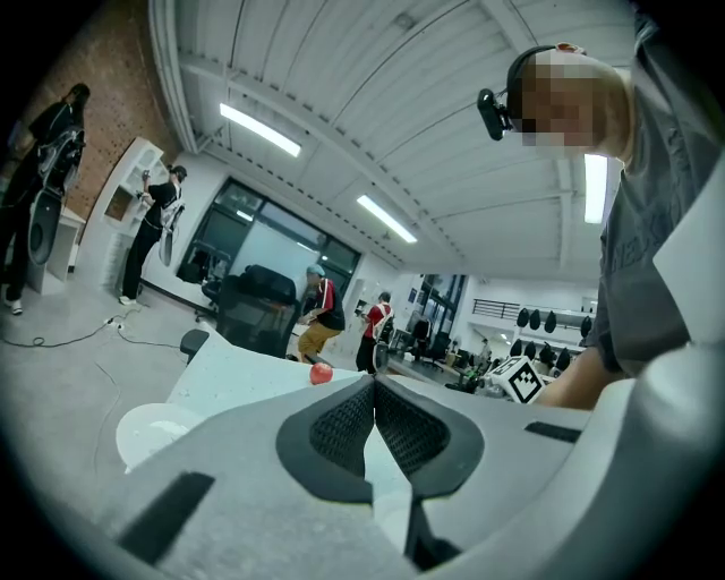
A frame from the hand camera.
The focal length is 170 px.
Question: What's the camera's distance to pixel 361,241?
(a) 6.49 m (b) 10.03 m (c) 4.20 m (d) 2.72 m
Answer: (c) 4.20 m

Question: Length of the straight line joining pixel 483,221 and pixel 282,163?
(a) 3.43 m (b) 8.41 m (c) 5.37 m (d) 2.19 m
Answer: (a) 3.43 m

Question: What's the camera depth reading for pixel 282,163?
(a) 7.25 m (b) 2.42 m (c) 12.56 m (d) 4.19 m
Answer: (b) 2.42 m

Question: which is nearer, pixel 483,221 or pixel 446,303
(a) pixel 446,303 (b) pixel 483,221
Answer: (b) pixel 483,221

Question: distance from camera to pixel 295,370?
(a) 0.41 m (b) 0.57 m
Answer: (b) 0.57 m

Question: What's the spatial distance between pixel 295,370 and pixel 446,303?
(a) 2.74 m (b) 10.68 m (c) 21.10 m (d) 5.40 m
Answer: (d) 5.40 m

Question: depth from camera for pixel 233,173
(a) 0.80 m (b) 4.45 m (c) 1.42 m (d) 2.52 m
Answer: (d) 2.52 m

